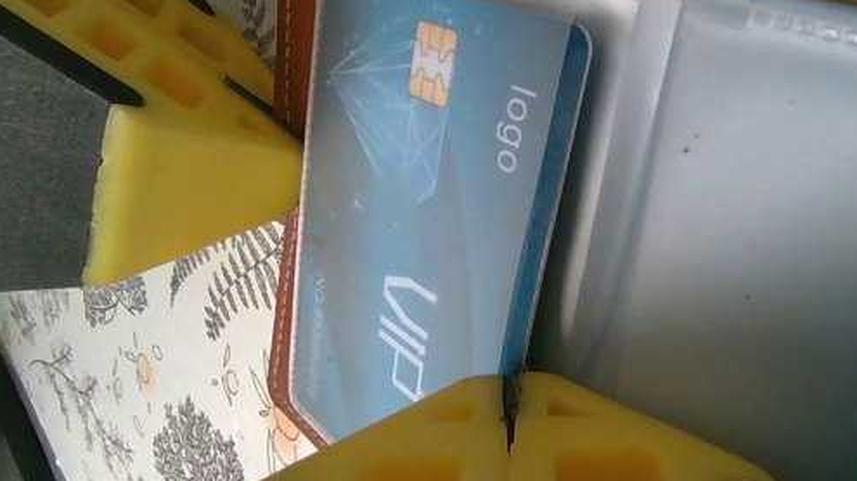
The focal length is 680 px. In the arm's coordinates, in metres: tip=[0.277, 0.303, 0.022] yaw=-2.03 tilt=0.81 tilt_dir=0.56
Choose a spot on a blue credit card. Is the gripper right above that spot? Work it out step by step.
Blue credit card: pixel (445, 99)
Where the gripper would land: (530, 397)
Gap right in the picture ~ -0.009 m
Gap up in the picture ~ 0.043 m
Picture right, in the arm's axes = (cos(yaw), sin(yaw)) = (cos(-2.03), sin(-2.03)) = (-0.443, -0.896)
Picture up, in the arm's axes = (-sin(yaw), cos(yaw)) = (0.896, -0.443)
Move = gap right * picture right + gap up * picture up = -0.009 * (-0.443, -0.896) + 0.043 * (0.896, -0.443) = (0.043, -0.011) m
New position = tip + move = (0.277, 0.303) + (0.043, -0.011) = (0.320, 0.292) m
Distance to move = sqrt(0.043**2 + (-0.011)**2) = 0.044 m
Lined up (within 0.02 m)? 0.044 >= 0.02, so no
